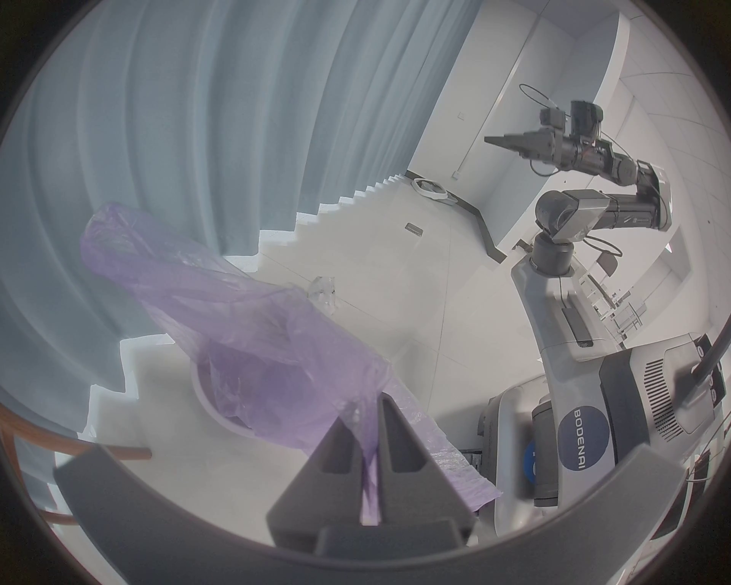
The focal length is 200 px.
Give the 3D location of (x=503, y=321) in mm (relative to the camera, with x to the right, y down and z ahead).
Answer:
(726, 148, 901)

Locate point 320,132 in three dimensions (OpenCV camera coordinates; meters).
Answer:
(-0.162, -0.579, 0.585)

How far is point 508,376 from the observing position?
0.660m

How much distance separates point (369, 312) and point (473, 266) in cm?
89.5

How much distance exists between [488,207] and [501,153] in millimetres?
657

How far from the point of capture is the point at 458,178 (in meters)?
1.946

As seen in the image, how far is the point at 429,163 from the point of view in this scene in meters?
1.931

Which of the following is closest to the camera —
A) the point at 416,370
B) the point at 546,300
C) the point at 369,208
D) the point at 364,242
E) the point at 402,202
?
the point at 546,300

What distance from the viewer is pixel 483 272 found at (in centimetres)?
117.9

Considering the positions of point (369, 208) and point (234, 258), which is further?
point (369, 208)

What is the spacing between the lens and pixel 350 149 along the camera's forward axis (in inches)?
31.17

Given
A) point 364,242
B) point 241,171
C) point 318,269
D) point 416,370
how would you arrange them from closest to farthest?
point 241,171 < point 416,370 < point 318,269 < point 364,242

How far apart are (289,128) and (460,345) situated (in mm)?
925

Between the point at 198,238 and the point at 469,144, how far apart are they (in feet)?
8.117

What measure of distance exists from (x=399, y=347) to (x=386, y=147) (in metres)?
1.275

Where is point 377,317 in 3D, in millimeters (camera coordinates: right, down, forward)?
(41, 80, 648)

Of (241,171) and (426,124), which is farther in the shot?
(426,124)

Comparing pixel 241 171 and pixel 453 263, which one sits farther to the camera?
pixel 453 263

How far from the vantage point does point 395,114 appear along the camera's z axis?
3.024 feet

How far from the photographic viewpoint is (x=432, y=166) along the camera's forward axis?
194.2 cm

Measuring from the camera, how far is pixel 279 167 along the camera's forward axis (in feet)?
1.736

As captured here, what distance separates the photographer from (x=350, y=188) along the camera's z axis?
1.081 meters

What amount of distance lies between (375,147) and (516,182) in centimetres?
139.4
